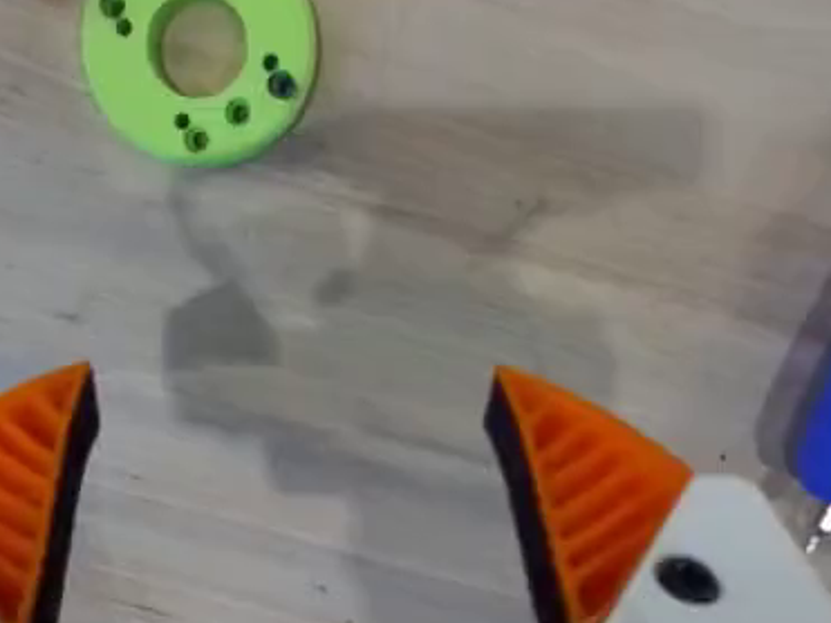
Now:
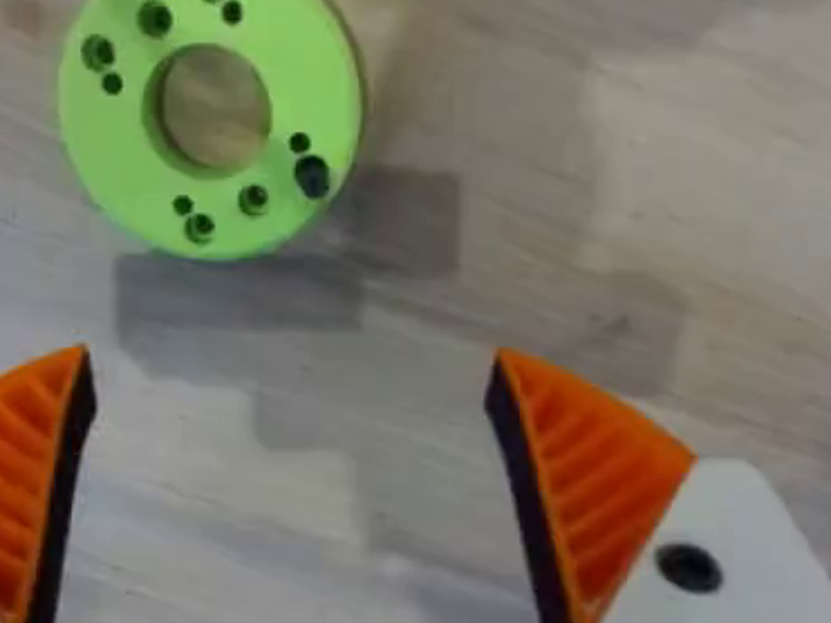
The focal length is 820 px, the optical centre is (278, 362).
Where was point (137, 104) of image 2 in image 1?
[143, 43]
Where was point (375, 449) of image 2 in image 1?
[353, 337]
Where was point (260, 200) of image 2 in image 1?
[243, 112]
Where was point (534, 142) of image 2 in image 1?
[452, 62]
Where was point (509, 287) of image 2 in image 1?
[448, 183]
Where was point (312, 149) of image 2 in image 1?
[280, 66]
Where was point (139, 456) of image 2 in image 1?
[153, 362]
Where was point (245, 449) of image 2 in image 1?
[243, 347]
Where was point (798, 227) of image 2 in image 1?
[667, 114]
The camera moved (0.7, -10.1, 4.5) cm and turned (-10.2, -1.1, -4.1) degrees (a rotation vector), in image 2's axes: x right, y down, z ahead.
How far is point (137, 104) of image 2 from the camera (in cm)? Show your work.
Same point in image 1: (143, 43)
Lens distortion: small
Corrected for the turn = (143, 43) rotated by (10.2, 1.1, 4.1) degrees = (178, -148)
Disparity in y = -148 − 104 = -252 px
Pixels from centre = -148 − 362 = -510 px
Depth = (focal length × move down − pixels from centre × move ahead) ÷ disparity = (820 × (-10.1) − (-510) × 4.5) ÷ (-252) = (-8282 − (-2295)) ÷ (-252) = -5987 ÷ (-252) = 23.8 cm
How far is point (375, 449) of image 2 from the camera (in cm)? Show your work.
Same point in image 1: (353, 337)
Lens distortion: small
Corrected for the turn = (353, 337) rotated by (10.2, 1.1, 4.1) degrees = (378, 195)
Disparity in y = 195 − 449 = -254 px
Pixels from centre = 195 − 362 = -167 px
Depth = (focal length × move down − pixels from centre × move ahead) ÷ disparity = (820 × (-10.1) − (-167) × 4.5) ÷ (-254) = (-8282 − (-751.5)) ÷ (-254) = -7530.5 ÷ (-254) = 29.6 cm
